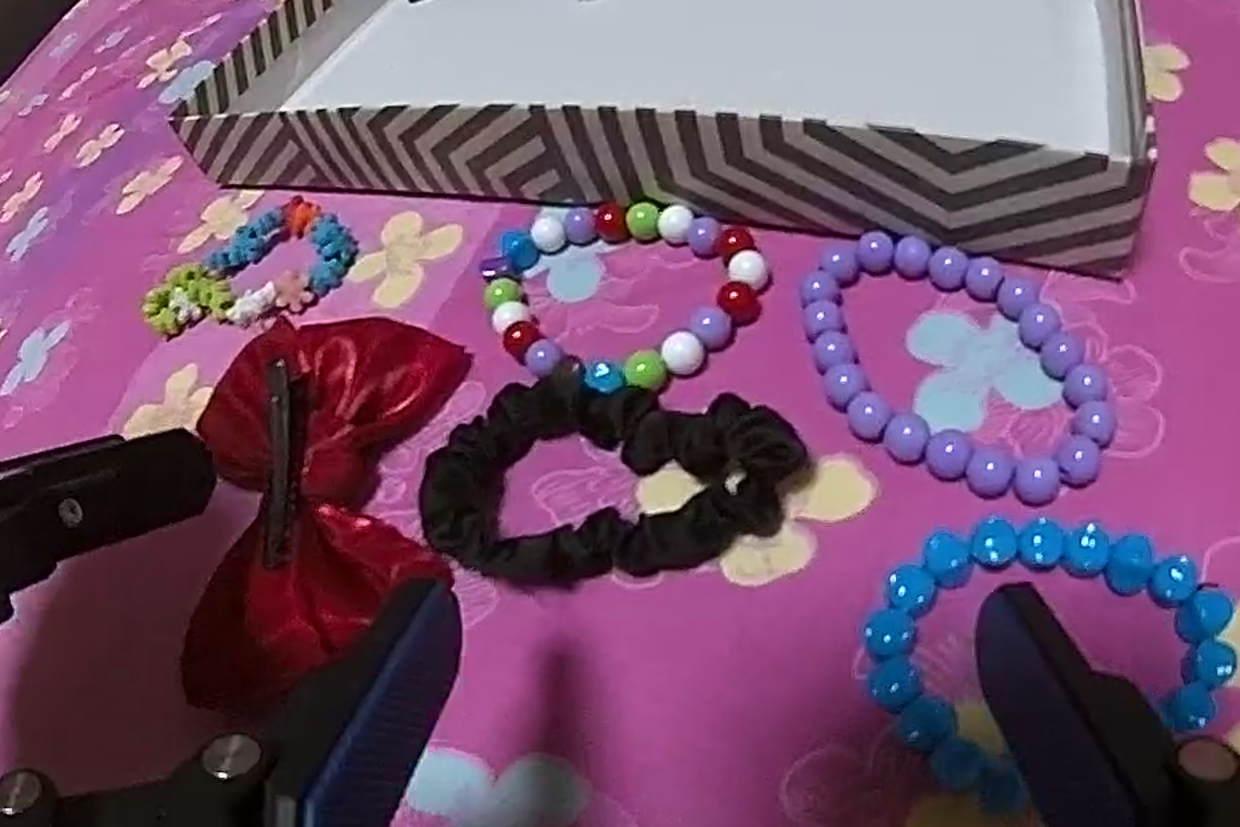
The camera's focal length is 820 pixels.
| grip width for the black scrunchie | 4.1 cm. |
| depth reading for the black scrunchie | 15.9 cm. |
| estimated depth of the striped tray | 17.0 cm. |
